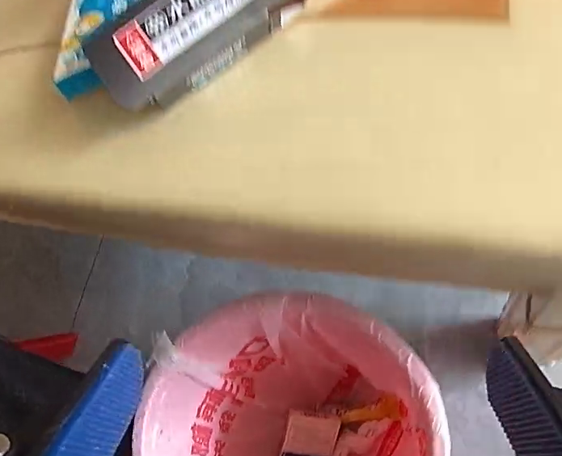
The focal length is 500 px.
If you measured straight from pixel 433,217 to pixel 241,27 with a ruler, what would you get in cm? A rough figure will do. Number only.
13
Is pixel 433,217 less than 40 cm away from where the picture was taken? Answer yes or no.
yes
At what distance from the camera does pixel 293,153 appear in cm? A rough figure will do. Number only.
22
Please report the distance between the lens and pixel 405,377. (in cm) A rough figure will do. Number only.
35
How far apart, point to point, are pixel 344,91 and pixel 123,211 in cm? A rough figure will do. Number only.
12
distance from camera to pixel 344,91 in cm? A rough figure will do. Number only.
22
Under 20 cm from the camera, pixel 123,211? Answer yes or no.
no
